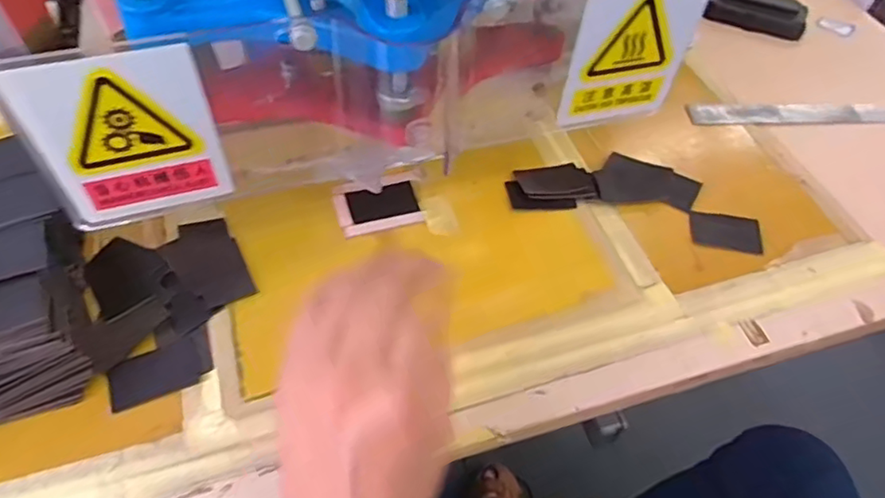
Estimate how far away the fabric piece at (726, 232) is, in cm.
48.6
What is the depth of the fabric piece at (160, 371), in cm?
39.5
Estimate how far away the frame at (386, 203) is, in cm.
48.2
